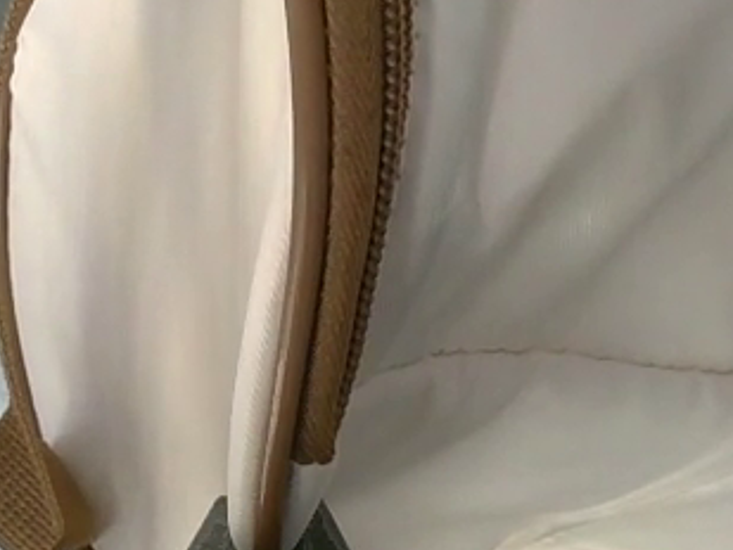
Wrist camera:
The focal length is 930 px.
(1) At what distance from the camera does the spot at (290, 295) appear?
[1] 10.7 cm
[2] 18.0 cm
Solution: [1]
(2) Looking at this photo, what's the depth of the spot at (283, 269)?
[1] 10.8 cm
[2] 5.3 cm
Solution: [1]
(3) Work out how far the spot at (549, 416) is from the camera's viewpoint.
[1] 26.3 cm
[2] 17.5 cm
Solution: [2]
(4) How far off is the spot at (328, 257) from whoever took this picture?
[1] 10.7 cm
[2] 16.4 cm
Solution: [1]
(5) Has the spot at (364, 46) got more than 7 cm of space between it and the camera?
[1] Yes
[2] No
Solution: [1]
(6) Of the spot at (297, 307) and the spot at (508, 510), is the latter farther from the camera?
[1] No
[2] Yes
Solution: [2]
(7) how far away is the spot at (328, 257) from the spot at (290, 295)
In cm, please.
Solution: 0.6 cm
